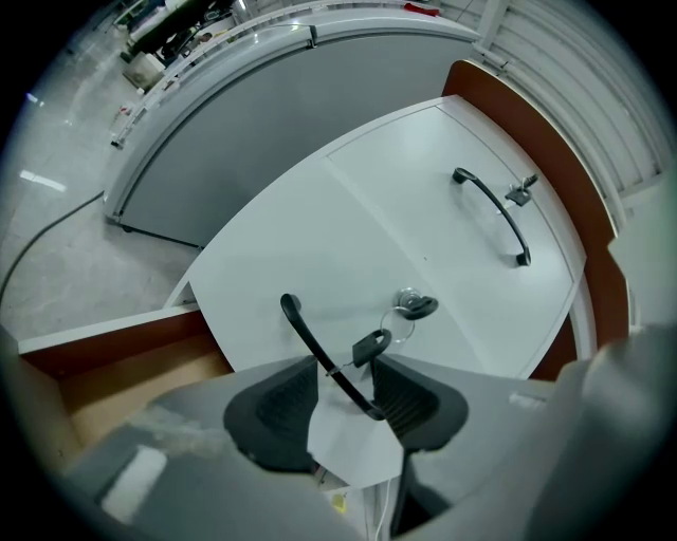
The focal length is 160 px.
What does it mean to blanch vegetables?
Boil briefly, then cool in ice water.
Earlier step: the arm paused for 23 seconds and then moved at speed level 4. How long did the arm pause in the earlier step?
The arm paused for 23 seconds.
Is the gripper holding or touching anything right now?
Its dark fingertips are open around the lower end of a black handle, but it isn't clear whether they are touching it.
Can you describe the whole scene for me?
A wide, round view looks past two dark gripper fingertips at white cabinet fronts with curved black handles and keys hanging at the locks. Reddish-brown panels edge the furniture, and an open compartment with a wooden-looking bottom is at the lower left. Beyond it are a large grey panel, a shiny pale floor and some clutter in the background.
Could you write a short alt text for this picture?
Fisheye view of a robot gripper reaching toward a white cabinet with black handles and keys in its locks.
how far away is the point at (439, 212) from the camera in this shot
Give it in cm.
11.7
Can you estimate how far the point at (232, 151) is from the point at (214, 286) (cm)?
41.4
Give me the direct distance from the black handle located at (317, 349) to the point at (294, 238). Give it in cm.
9.1
